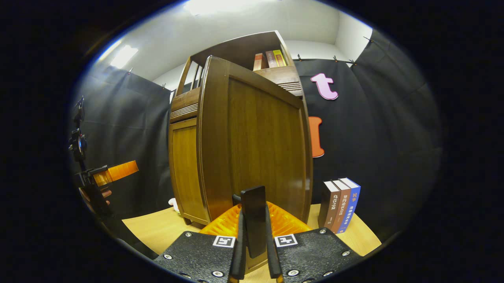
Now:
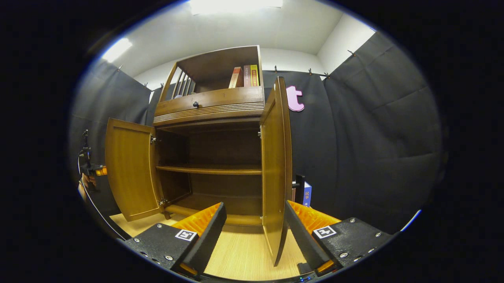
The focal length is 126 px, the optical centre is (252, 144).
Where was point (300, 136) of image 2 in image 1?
[337, 127]
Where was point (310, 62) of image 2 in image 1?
[331, 51]
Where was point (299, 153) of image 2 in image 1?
[338, 147]
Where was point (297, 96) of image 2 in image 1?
[329, 84]
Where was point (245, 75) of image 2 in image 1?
[269, 60]
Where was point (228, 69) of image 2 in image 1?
[249, 57]
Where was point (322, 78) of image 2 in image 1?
[349, 65]
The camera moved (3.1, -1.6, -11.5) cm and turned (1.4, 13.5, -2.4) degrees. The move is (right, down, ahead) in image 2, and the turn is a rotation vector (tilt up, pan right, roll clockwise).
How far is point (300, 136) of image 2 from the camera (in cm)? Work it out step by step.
Same point in image 1: (337, 127)
Lens distortion: too large to triangulate
Estimated depth ≈ 98.8 cm
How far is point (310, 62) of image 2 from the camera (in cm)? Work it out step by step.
Same point in image 1: (331, 51)
Lens distortion: too large to triangulate
Estimated depth ≈ 157.4 cm
